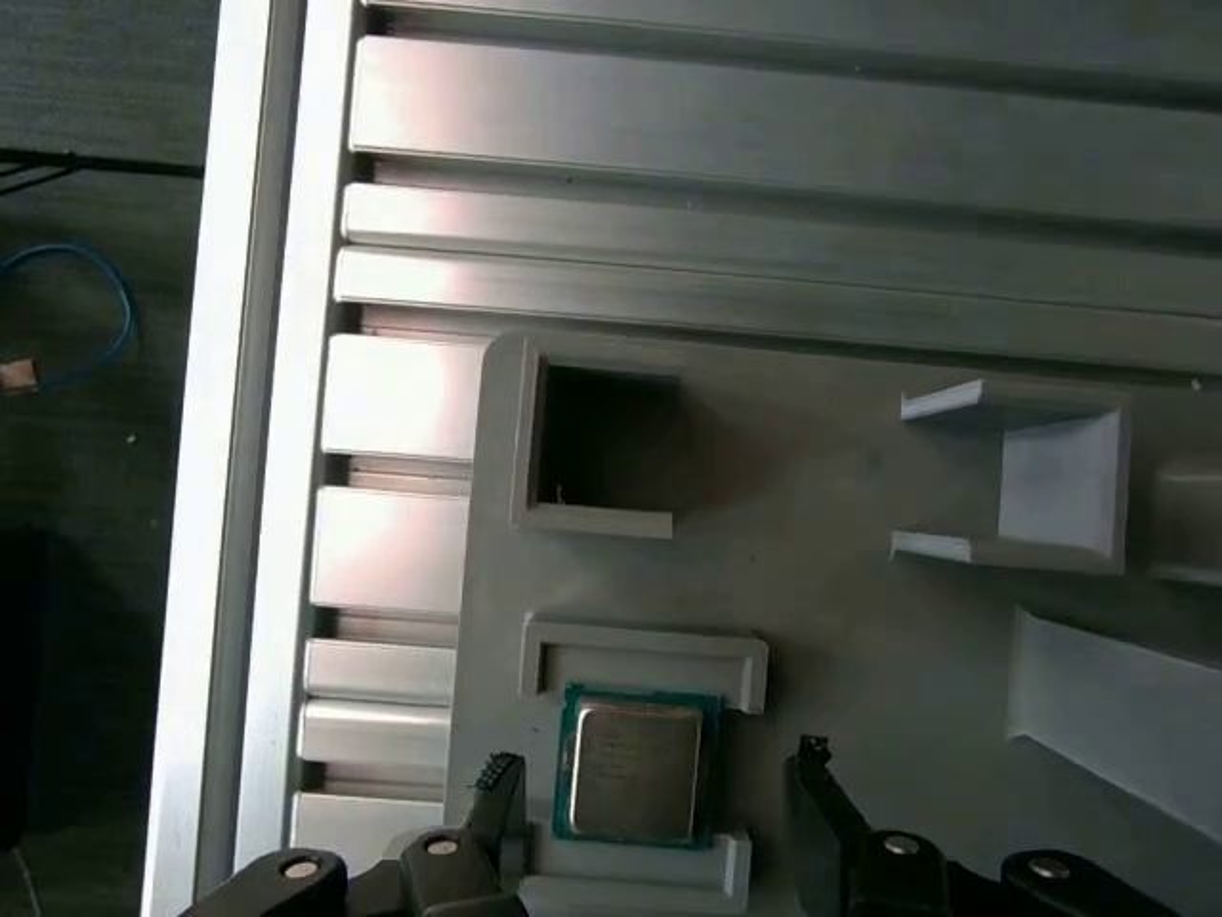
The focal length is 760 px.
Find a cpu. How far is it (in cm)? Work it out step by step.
Pixel: (632, 768)
Edge pixels: (558, 759), (712, 773)
Apparent size = √((712 − 558)² + (773 − 759)²) = 155 px
True size ≈ 3.6 cm
Distance from the camera = focal length × true size / apparent size = 760 × 3.6 / 155 = 17.7 cm
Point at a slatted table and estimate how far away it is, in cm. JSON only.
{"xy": [400, 554], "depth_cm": 19.6}
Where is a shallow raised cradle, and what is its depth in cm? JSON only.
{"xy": [648, 656], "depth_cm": 18.1}
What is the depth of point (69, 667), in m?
1.029
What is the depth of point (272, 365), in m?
0.198
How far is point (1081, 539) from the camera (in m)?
0.160
